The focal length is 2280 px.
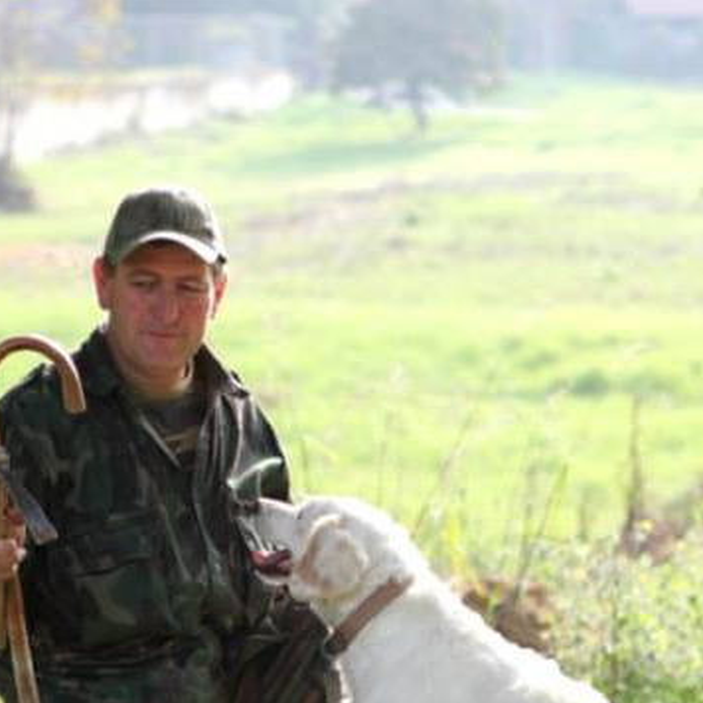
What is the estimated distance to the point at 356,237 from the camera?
35807mm

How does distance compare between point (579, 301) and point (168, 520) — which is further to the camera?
point (579, 301)

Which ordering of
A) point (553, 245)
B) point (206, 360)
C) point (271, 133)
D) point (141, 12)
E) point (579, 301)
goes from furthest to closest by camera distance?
1. point (141, 12)
2. point (271, 133)
3. point (553, 245)
4. point (579, 301)
5. point (206, 360)

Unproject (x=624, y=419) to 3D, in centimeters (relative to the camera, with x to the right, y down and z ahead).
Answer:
(253, 63, 2122)

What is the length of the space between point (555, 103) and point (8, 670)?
2495 inches

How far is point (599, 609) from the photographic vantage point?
9.19 m

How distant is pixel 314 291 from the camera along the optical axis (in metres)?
30.2

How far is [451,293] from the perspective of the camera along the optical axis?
29.6 meters

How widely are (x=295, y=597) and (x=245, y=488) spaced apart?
350 mm

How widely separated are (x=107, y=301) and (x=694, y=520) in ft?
25.7

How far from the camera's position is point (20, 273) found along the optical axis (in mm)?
33299

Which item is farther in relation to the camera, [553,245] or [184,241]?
[553,245]

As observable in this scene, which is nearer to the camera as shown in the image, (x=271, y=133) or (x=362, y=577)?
(x=362, y=577)

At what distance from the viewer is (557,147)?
53.0m

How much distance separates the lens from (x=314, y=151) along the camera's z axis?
180 ft

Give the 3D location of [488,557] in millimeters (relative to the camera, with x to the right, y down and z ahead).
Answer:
(623, 936, 10367)

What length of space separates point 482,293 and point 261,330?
4.50m

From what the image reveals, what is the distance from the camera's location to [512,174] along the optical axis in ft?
150

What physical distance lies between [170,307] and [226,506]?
1.94 ft

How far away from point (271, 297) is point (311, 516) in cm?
2347

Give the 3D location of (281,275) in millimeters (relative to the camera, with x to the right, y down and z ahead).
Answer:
(-980, -1061, 31976)

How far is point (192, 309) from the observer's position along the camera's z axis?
20.4ft

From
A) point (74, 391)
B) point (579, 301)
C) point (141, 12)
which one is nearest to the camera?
point (74, 391)
